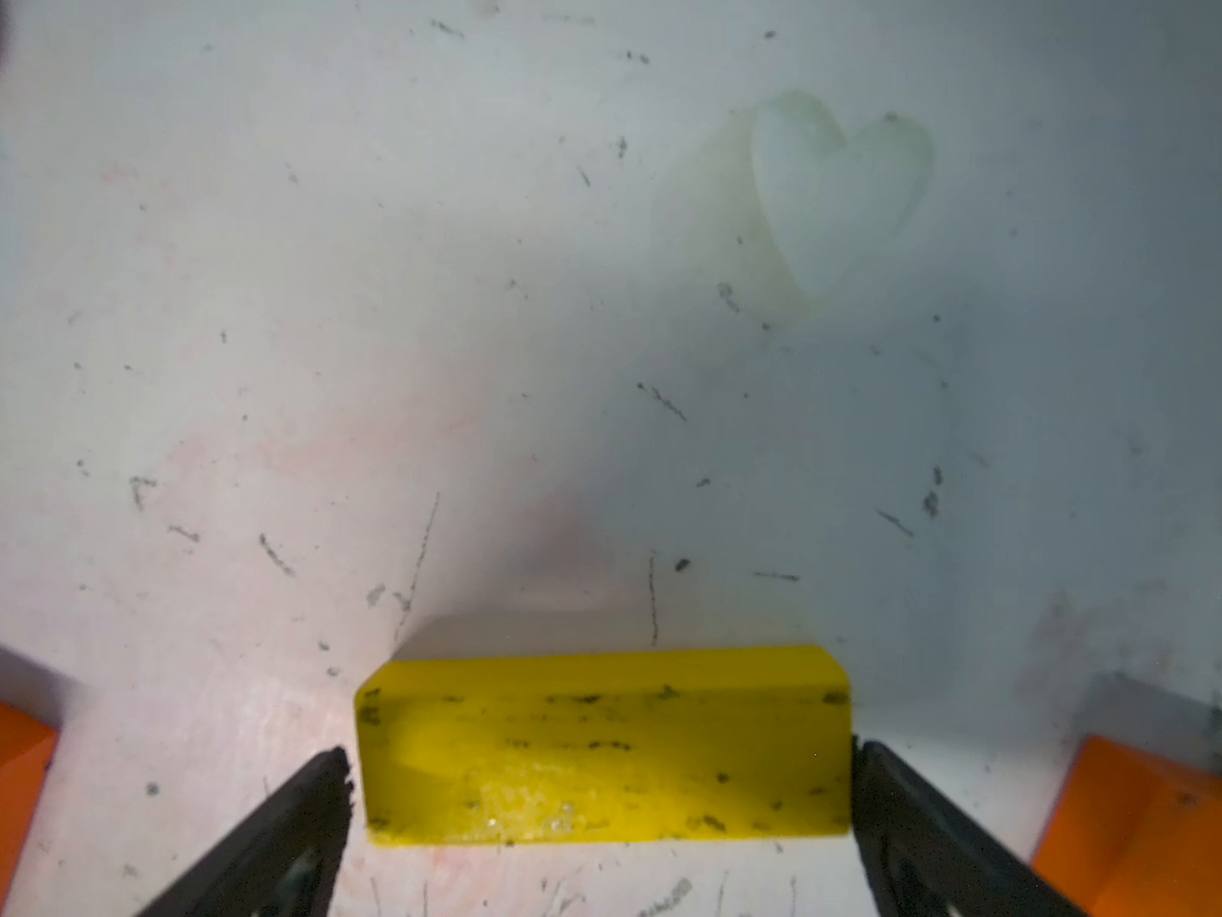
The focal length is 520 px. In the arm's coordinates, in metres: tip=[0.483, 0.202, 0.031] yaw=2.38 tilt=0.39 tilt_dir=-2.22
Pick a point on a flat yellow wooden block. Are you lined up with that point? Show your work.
Flat yellow wooden block: pixel (597, 714)
Where the gripper would land: (588, 769)
Offset right in the image ≈ 0.002 m
Offset up in the image ≈ 0.013 m
Image right, in the arm's axes = (cos(yaw), sin(yaw)) = (cos(2.38), sin(2.38)) = (-0.724, 0.690)
Image up, in the arm's axes = (-sin(yaw), cos(yaw)) = (-0.690, -0.724)
Move = offset right × image right + offset up × image up = 0.002 × (-0.724, 0.690) + 0.013 × (-0.690, -0.724) = (-0.010, -0.008) m
Goal = tip + move = (0.483, 0.202) + (-0.010, -0.008) = (0.473, 0.194) m
Distance to move = √((-0.010)² + (-0.008)²) = 0.013 m
Lined up (within 0.02 m)? 0.013 < 0.02, so yes
